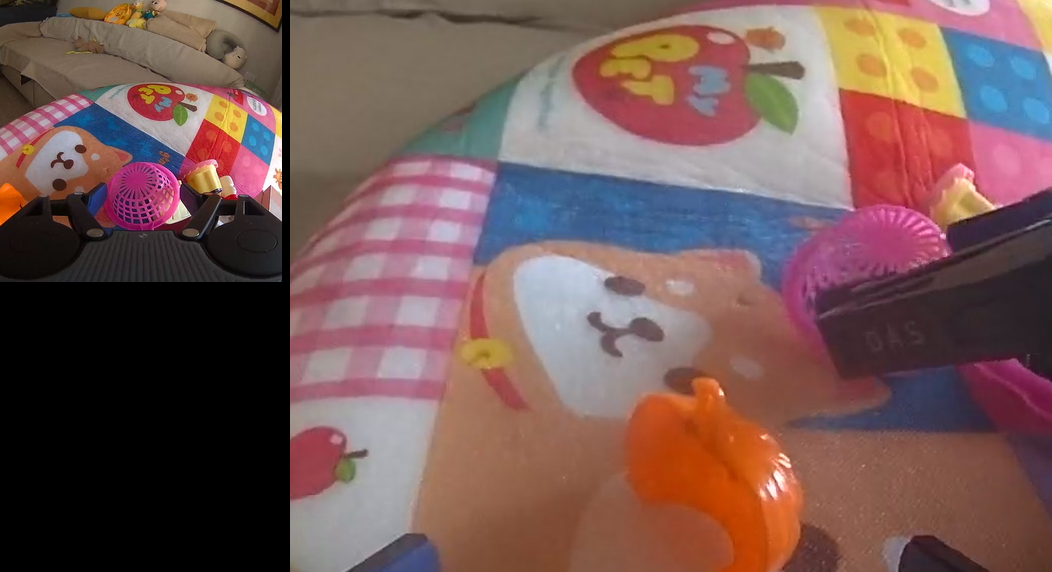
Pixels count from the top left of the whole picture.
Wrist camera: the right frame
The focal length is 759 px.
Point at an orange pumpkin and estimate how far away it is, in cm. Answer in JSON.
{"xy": [715, 491], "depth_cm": 18.4}
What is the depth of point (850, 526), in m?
0.22
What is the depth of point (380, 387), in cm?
23.3
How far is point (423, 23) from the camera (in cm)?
102.0
